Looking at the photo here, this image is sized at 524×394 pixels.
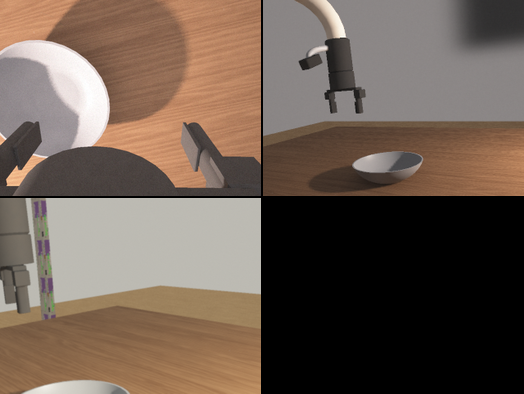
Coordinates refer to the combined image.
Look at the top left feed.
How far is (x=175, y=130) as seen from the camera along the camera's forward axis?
31.7cm

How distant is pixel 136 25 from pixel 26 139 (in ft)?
0.653

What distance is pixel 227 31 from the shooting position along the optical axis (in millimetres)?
261

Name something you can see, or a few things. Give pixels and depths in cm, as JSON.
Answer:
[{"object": "bowl", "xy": [46, 95], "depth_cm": 28.8}]

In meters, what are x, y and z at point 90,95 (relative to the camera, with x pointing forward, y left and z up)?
(0.284, 0.058, 0.003)

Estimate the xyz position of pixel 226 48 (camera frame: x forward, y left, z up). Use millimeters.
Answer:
(269, -129, 67)

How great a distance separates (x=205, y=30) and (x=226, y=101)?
111mm

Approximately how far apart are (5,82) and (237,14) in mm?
319

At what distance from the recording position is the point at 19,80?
0.898ft

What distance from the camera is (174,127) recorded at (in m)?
0.315

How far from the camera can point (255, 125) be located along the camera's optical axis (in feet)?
1.032

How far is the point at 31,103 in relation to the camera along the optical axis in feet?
0.962

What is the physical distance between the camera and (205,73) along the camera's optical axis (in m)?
0.282

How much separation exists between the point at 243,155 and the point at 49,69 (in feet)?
1.095

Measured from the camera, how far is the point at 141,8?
249 mm
